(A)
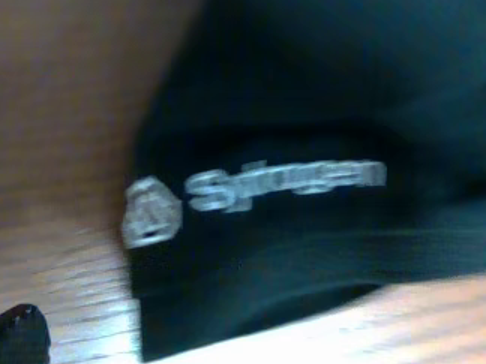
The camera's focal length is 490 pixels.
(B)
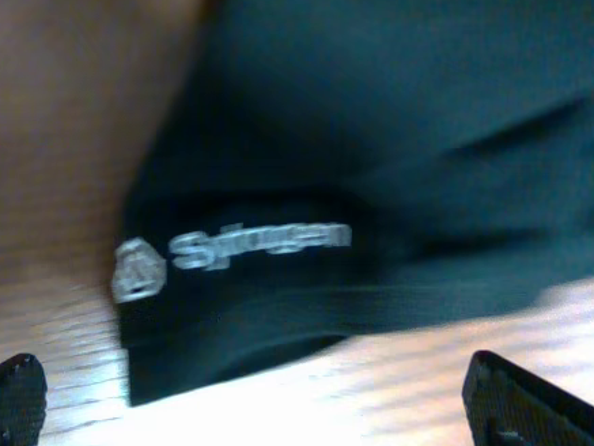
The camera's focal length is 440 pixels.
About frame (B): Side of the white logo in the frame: left.
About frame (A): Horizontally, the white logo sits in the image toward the left.
